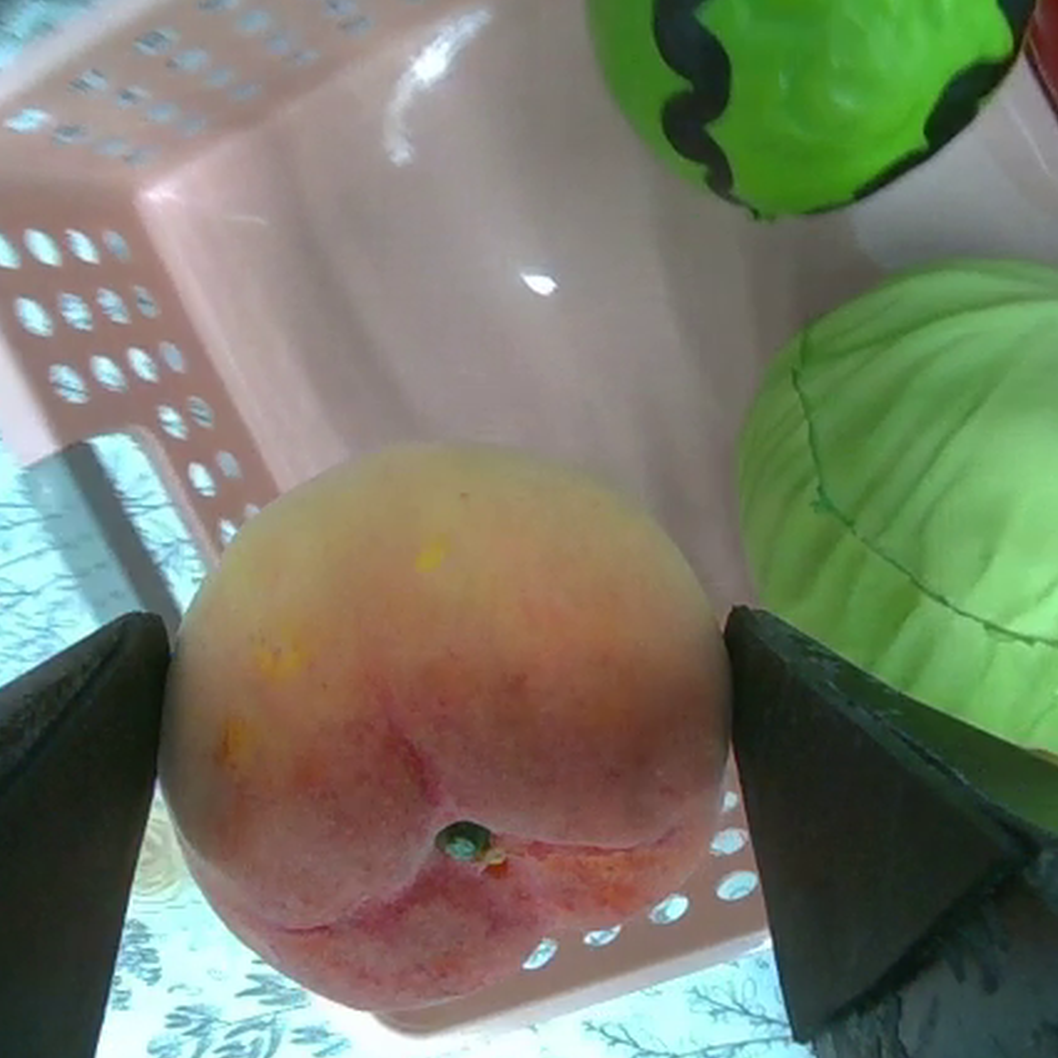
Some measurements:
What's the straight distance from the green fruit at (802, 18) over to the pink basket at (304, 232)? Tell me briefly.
Best guess: 13.5 cm.
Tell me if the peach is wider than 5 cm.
Yes.
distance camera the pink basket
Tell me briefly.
Around 27.1 cm.
